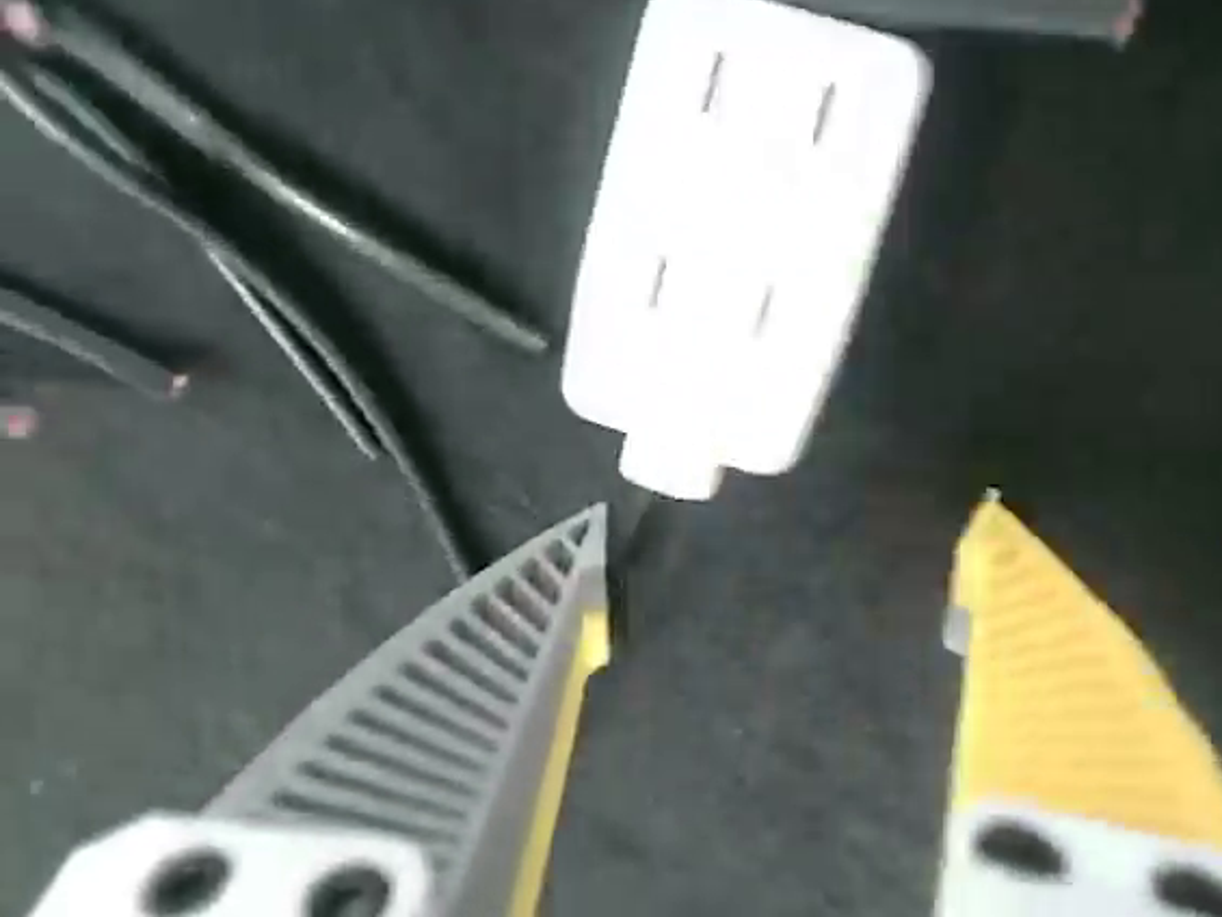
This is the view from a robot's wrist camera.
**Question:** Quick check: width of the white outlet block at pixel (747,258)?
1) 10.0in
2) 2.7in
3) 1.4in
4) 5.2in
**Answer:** 3

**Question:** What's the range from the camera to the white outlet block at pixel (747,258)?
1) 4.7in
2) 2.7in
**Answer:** 1

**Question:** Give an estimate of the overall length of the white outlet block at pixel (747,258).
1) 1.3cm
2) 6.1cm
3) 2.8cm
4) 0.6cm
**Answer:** 2

